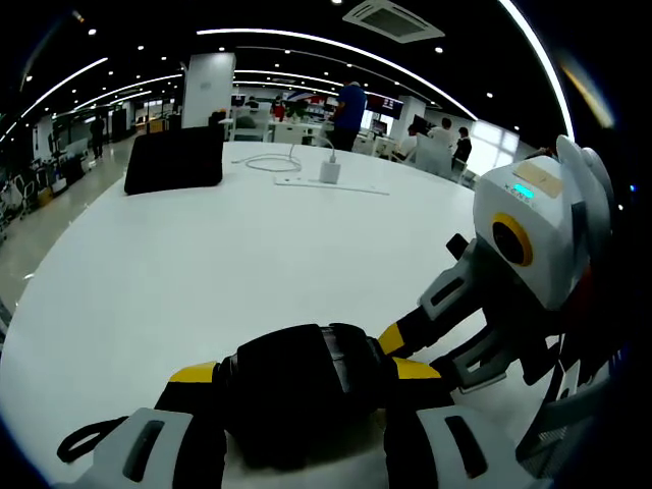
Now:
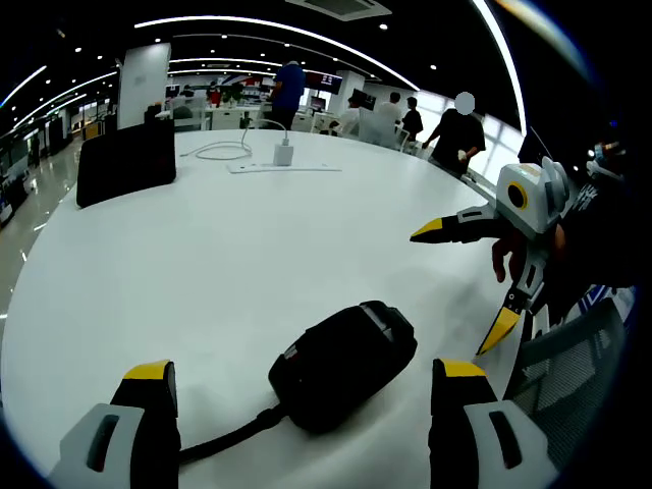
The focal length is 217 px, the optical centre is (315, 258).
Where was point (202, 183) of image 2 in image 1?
[244, 190]
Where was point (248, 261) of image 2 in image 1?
[265, 267]
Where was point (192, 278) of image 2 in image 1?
[208, 273]
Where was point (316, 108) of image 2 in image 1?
[377, 132]
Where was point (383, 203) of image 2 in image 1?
[424, 230]
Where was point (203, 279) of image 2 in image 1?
[217, 276]
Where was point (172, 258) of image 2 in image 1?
[196, 252]
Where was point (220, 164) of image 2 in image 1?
[267, 175]
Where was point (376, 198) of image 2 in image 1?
[418, 225]
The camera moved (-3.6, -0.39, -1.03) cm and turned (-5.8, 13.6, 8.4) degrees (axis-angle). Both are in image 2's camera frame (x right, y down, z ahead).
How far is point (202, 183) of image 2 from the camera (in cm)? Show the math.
Same point in image 1: (244, 190)
Lens distortion: too large to triangulate
Estimated depth: about 34.1 cm
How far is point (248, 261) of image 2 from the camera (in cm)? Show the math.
Same point in image 1: (265, 267)
Lens distortion: small
With the camera's turn undone = (265, 267) rotated by (5.8, -13.6, -8.4) degrees = (207, 257)
Disparity in x = 207 - 248 = -41 px
Pixels from centre = 207 - 315 = -108 px
Depth = (focal length * move right - pixels from centre * move ahead) / disparity = (217 * (-3.6) - (-108) * (-1.03)) / (-41) = (-781.2 - 111.24) / (-41) = -892.44 / (-41) = 21.8 cm
